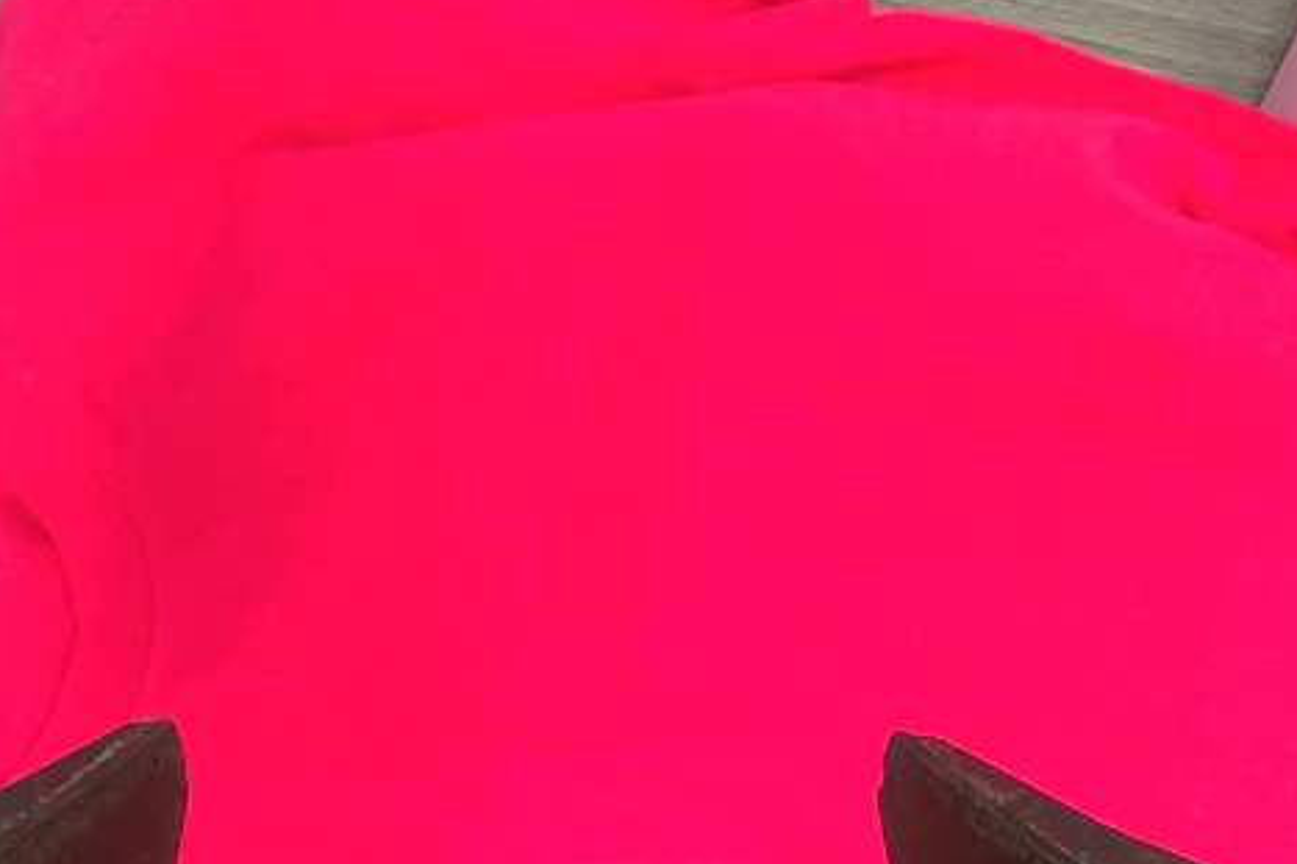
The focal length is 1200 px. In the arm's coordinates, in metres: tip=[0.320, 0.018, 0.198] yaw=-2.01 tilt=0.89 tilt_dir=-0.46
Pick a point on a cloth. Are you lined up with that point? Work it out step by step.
Cloth: at (604, 373)
Where the gripper would land if lowered vertically: (516, 682)
Error right in the picture ≈ 0.024 m
Error up in the picture ≈ 0.084 m
Picture right, in the arm's axes = (cos(yaw), sin(yaw)) = (cos(-2.01), sin(-2.01)) = (-0.425, -0.905)
Picture up, in the arm's axes = (-sin(yaw), cos(yaw)) = (0.905, -0.425)
Move = error right × picture right + error up × picture up = 0.024 × (-0.425, -0.905) + 0.084 × (0.905, -0.425) = (0.066, -0.057) m
Goal = tip + move = (0.320, 0.018) + (0.066, -0.057) = (0.386, -0.039) m
Distance to move = √(0.066² + (-0.057)²) = 0.087 m
Lined up (within 0.02 m)? 0.087 ≥ 0.02, so no
